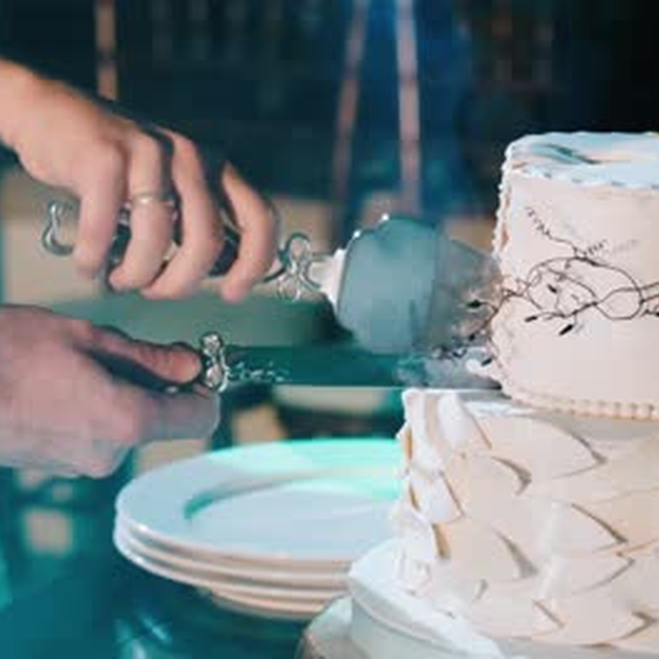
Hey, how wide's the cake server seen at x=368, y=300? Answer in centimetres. 6.8
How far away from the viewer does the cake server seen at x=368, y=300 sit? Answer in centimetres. 106.1
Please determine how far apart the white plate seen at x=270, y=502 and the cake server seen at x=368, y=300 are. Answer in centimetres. 28.3
